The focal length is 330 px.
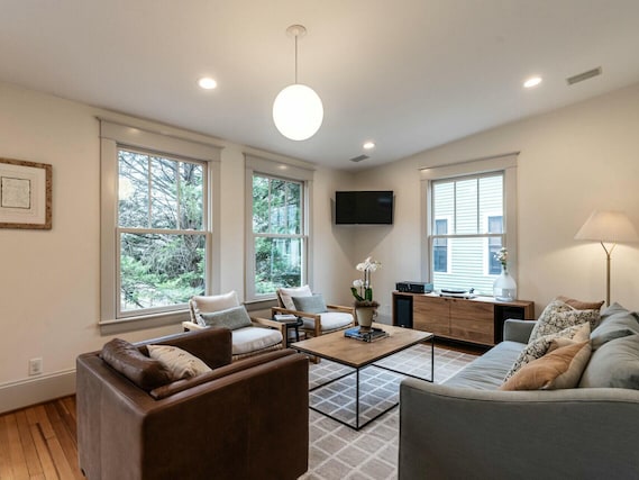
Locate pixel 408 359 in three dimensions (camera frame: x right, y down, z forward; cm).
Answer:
(100, 135, 383)

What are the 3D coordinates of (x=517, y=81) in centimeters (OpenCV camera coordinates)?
(184, -148, 322)

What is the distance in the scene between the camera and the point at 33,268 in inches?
103

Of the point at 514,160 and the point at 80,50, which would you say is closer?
the point at 80,50

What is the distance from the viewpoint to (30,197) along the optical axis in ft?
8.54

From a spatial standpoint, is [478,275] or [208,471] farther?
[478,275]

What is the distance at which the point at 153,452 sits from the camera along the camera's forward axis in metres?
1.19

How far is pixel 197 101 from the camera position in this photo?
306 centimetres

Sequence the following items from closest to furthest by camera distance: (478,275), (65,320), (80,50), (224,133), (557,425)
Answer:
(557,425)
(80,50)
(65,320)
(224,133)
(478,275)

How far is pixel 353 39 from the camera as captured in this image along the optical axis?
7.95 feet

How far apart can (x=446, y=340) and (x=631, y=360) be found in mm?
3358

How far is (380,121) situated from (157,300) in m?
3.14

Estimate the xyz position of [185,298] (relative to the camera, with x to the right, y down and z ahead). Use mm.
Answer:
(-1496, 652, 3670)

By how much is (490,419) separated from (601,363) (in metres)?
0.49

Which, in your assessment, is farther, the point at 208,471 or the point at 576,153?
the point at 576,153

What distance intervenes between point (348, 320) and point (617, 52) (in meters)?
3.49

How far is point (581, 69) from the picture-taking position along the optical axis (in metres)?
3.12

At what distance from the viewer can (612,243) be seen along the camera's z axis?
11.9 ft

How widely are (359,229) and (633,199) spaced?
3296 mm

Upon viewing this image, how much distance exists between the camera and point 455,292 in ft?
14.3

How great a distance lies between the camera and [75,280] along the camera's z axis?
284 cm

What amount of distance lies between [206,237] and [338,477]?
9.04 ft

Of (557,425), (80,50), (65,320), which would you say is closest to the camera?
(557,425)
